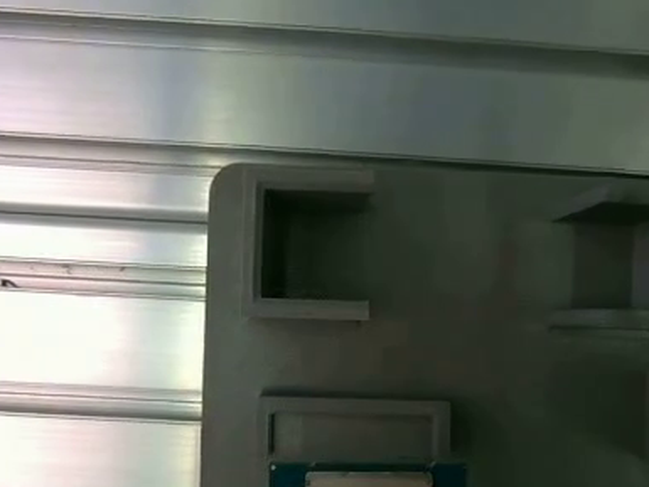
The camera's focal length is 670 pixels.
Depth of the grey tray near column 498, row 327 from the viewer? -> ~20.8 centimetres.
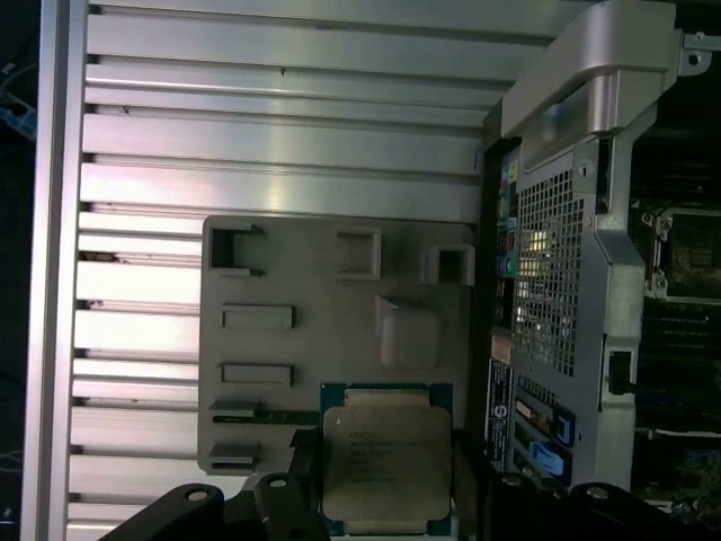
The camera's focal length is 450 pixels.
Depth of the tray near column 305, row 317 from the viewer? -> ~35.5 centimetres.
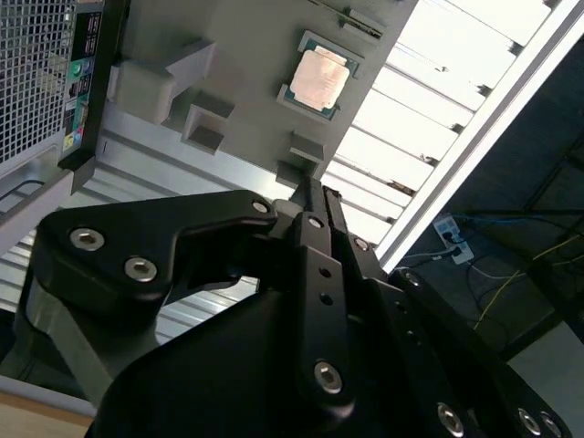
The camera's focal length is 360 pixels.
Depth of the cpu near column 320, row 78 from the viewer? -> ~31.2 centimetres.
